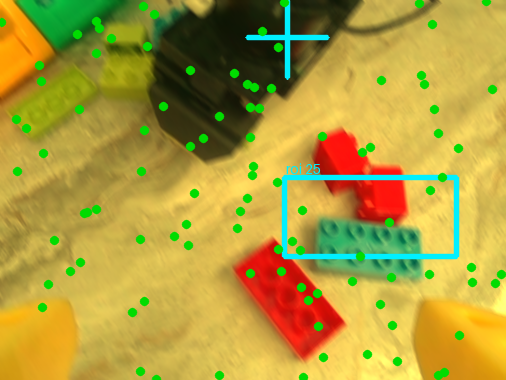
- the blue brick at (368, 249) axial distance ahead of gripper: 142 millimeters
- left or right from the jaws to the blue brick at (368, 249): Right
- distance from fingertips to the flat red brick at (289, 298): 164 millimeters
